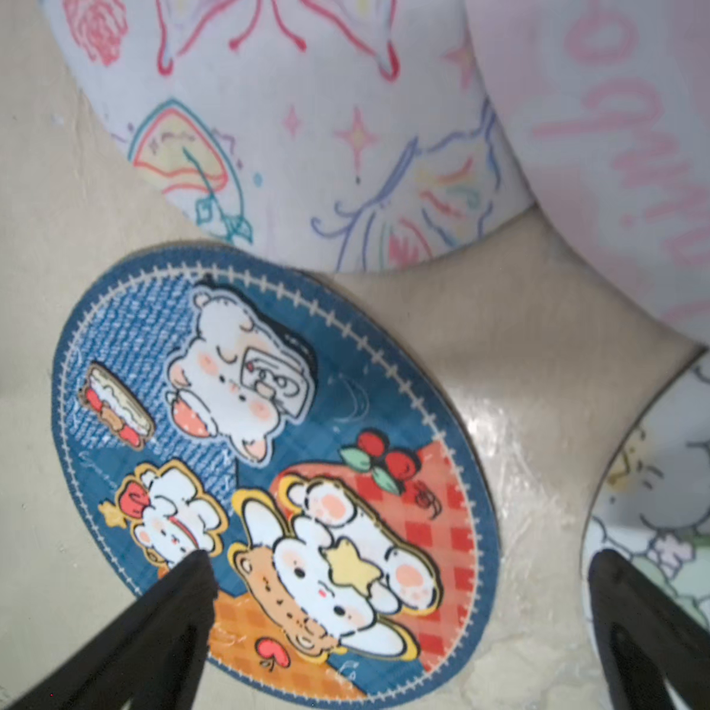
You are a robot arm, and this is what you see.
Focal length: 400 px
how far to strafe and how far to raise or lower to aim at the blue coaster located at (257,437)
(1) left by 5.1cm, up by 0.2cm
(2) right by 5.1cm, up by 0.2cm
1

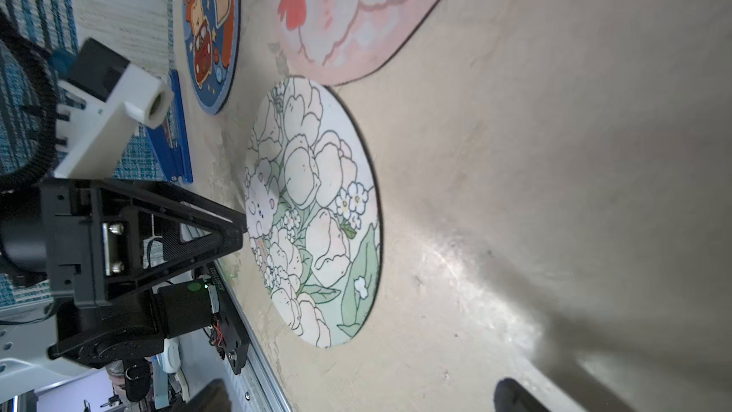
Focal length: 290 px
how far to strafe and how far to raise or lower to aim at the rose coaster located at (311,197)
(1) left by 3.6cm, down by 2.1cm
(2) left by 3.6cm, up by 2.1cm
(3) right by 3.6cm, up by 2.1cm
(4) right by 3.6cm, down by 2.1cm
2

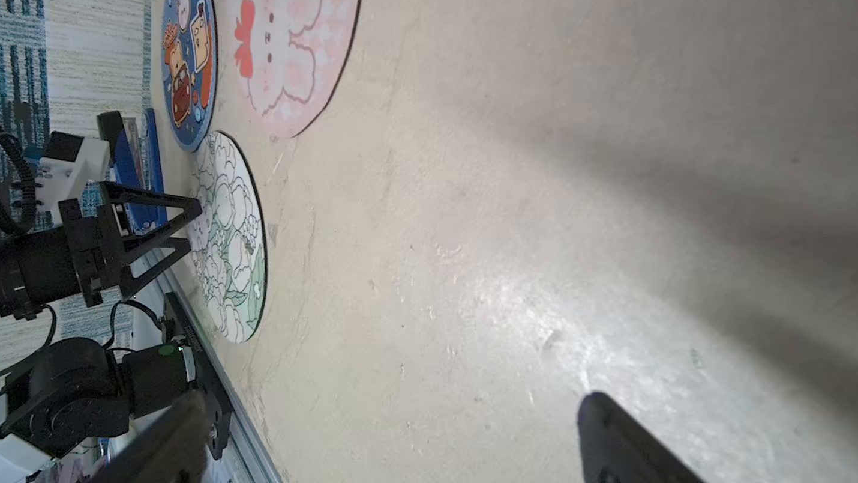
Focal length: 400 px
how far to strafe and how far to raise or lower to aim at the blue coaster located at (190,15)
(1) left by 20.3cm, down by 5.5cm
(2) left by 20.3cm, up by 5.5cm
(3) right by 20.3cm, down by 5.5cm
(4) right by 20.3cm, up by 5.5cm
2

